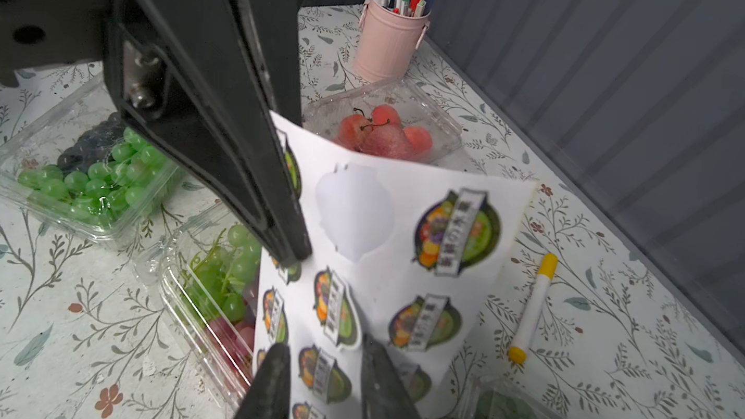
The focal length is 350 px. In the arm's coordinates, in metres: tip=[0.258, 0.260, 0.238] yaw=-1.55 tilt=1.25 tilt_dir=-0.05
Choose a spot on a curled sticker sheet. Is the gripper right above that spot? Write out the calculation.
Curled sticker sheet: at (414, 227)
Where the gripper would land: (332, 364)
Error right in the picture: about 0.008 m
Error up in the picture: about 0.014 m
Picture right, in the arm's axes = (cos(yaw), sin(yaw)) = (cos(-1.55), sin(-1.55)) = (0.021, -1.000)
Picture up, in the arm's axes = (-sin(yaw), cos(yaw)) = (1.000, 0.021)
Move = error right * picture right + error up * picture up = 0.008 * (0.021, -1.000) + 0.014 * (1.000, 0.021) = (0.014, -0.008) m
Target = tip + move = (0.258, 0.260) + (0.014, -0.008) = (0.272, 0.252) m
Distance to move = sqrt(0.014^2 + (-0.008)^2) = 0.016 m
Lined up (within 0.02 m)? 0.016 < 0.02, so yes
